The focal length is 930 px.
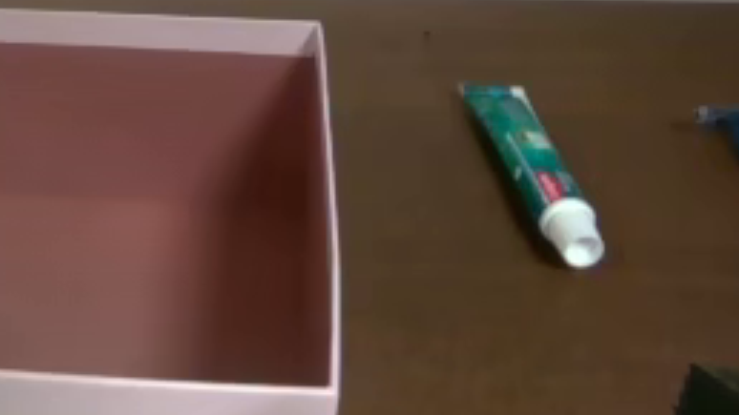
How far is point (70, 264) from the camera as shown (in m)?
0.372

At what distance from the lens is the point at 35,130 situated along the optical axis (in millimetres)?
383

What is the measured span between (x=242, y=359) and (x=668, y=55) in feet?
1.169

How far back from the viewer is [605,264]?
41.5 cm

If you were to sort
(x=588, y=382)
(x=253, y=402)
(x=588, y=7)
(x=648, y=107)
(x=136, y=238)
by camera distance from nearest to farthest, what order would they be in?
1. (x=253, y=402)
2. (x=588, y=382)
3. (x=136, y=238)
4. (x=648, y=107)
5. (x=588, y=7)

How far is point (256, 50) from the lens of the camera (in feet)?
1.205

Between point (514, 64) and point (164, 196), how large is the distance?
0.243 meters

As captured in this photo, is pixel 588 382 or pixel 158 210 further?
pixel 158 210

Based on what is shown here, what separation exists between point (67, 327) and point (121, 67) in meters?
0.106

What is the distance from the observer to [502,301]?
15.28 inches

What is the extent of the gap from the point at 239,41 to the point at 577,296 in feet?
0.549

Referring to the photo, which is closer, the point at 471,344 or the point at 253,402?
the point at 253,402

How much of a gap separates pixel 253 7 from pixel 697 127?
0.268 metres

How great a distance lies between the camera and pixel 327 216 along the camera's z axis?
267mm

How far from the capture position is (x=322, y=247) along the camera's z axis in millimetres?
281

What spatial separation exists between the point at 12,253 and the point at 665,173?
0.306 metres

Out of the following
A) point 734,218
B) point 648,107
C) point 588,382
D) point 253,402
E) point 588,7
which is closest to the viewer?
point 253,402

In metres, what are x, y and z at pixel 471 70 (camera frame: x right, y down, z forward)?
(0.056, -0.079, 0.549)

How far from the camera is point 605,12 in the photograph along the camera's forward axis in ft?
2.067

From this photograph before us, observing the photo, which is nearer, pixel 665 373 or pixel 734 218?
pixel 665 373

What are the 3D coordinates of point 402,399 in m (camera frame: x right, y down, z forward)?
(0.009, 0.065, 0.341)

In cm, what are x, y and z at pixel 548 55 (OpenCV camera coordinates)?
(10.3, -9.1, 57.1)

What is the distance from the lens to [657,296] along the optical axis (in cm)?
40.3
